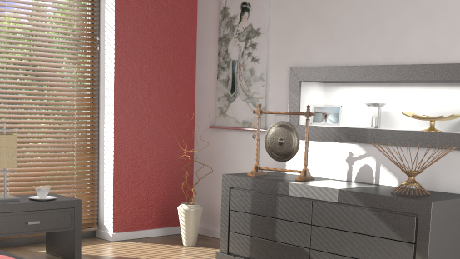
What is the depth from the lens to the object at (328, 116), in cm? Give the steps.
Edges: (313, 116), (340, 116)
Actual size across the line of sight ~ 19.2 cm
Apparent size = 340 - 313 = 27 px
Focal length ~ 740 px
Distance = focal length * actual size / apparent size = 740 * 19.2 / 27 = 526.2 cm
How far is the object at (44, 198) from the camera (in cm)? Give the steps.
Edges: (28, 198), (56, 197)
Actual size across the line of sight ~ 18.4 cm
Apparent size = sqrt((56 - 28)**2 + (198 - 197)**2) = 28 px
Distance = focal length * actual size / apparent size = 740 * 18.4 / 28 = 486.3 cm
